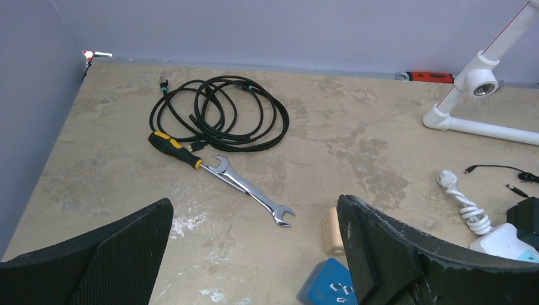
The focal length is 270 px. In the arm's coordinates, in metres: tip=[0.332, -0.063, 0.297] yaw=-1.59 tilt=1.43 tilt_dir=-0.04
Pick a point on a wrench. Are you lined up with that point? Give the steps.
Wrench: at (223, 169)
Where the gripper would land if it went straight down: (245, 283)
Offset right in the image ~ -0.047 m
Offset up in the image ~ 0.174 m
Image right, in the arm's axes = (cos(yaw), sin(yaw)) = (cos(-1.59), sin(-1.59)) = (-0.019, -1.000)
Image up, in the arm's axes = (-sin(yaw), cos(yaw)) = (1.000, -0.019)
Move = offset right * image right + offset up * image up = -0.047 * (-0.019, -1.000) + 0.174 * (1.000, -0.019) = (0.175, 0.044) m
Target = tip + move = (0.332, -0.063) + (0.175, 0.044) = (0.507, -0.019) m
Length of the move = sqrt(0.175**2 + 0.044**2) = 0.180 m
Lined up (within 0.02 m)? 0.180 >= 0.02, so no
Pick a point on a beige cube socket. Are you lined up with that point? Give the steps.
Beige cube socket: at (334, 247)
Where the gripper would land if it went straight down: (245, 283)
Offset right in the image ~ 0.116 m
Offset up in the image ~ 0.040 m
Image right, in the arm's axes = (cos(yaw), sin(yaw)) = (cos(-1.59), sin(-1.59)) = (-0.019, -1.000)
Image up, in the arm's axes = (-sin(yaw), cos(yaw)) = (1.000, -0.019)
Move = offset right * image right + offset up * image up = 0.116 * (-0.019, -1.000) + 0.040 * (1.000, -0.019) = (0.038, -0.117) m
Target = tip + move = (0.332, -0.063) + (0.038, -0.117) = (0.370, -0.180) m
Length of the move = sqrt(0.038**2 + (-0.117)**2) = 0.123 m
Lined up (within 0.02 m)? 0.123 >= 0.02, so no
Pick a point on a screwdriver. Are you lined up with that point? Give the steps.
Screwdriver: at (161, 141)
Where the gripper would land if it went straight down: (245, 283)
Offset right in the image ~ -0.151 m
Offset up in the image ~ 0.209 m
Image right, in the arm's axes = (cos(yaw), sin(yaw)) = (cos(-1.59), sin(-1.59)) = (-0.019, -1.000)
Image up, in the arm's axes = (-sin(yaw), cos(yaw)) = (1.000, -0.019)
Move = offset right * image right + offset up * image up = -0.151 * (-0.019, -1.000) + 0.209 * (1.000, -0.019) = (0.212, 0.147) m
Target = tip + move = (0.332, -0.063) + (0.212, 0.147) = (0.544, 0.084) m
Length of the move = sqrt(0.212**2 + 0.147**2) = 0.258 m
Lined up (within 0.02 m)? 0.258 >= 0.02, so no
